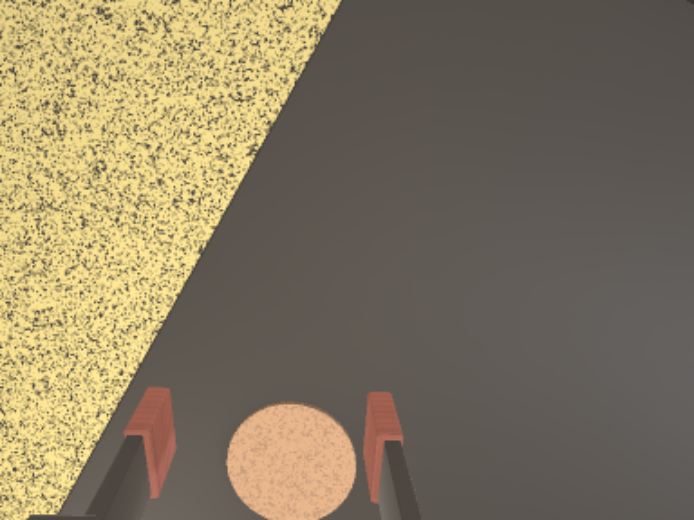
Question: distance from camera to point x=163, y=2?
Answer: 35.6 inches

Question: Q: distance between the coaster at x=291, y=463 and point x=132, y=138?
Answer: 35.0 inches

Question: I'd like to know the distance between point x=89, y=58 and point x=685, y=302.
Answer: 44.1 inches

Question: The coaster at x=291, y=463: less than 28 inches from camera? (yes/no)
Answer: yes

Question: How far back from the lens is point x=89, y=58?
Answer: 35.9 inches

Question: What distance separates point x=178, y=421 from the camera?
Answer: 12.0 inches

